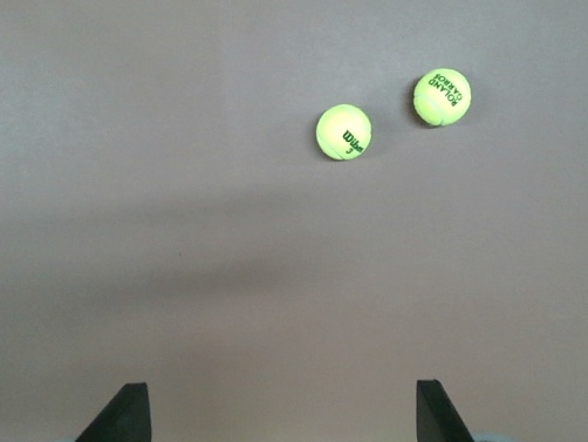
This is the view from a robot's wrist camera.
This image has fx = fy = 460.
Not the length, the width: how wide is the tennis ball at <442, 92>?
Probably around 6.6 cm.
